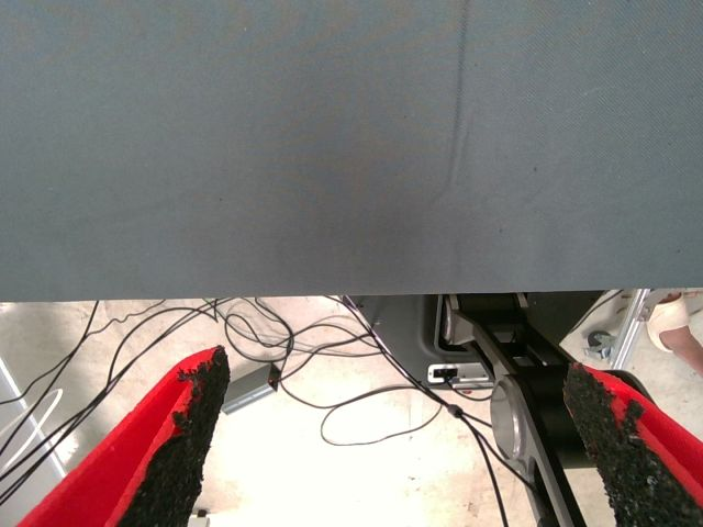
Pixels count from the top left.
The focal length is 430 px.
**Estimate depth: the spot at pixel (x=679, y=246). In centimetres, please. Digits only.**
25.4

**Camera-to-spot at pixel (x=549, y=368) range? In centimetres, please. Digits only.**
60.4

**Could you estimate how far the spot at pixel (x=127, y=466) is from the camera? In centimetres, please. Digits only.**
6.4

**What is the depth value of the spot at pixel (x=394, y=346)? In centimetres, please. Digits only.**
99.9

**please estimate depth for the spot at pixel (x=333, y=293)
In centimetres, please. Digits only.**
26.2

